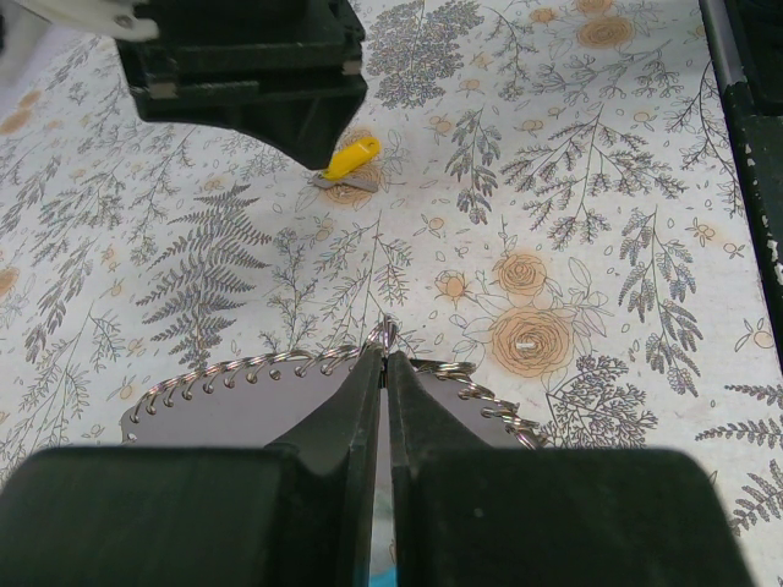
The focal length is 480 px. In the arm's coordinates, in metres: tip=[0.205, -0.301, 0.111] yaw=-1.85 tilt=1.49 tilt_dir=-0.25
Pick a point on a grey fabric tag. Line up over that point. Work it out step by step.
Grey fabric tag: pixel (251, 398)
Where the gripper would land: (437, 451)
Offset right in the picture ≈ -0.058 m
Offset up in the picture ≈ 0.002 m
Picture right, in the arm's axes = (cos(yaw), sin(yaw)) = (cos(-1.85), sin(-1.85)) = (-0.276, -0.961)
Picture up, in the arm's axes = (-sin(yaw), cos(yaw)) = (0.961, -0.276)
Move = offset right × picture right + offset up × picture up = -0.058 × (-0.276, -0.961) + 0.002 × (0.961, -0.276) = (0.018, 0.055) m
New position = tip + move = (0.205, -0.301) + (0.018, 0.055) = (0.223, -0.246) m
Length of the move = √(0.018² + 0.055²) = 0.058 m
Lined up to begin with (within 0.02 m)? 0.058 ≥ 0.02, so no
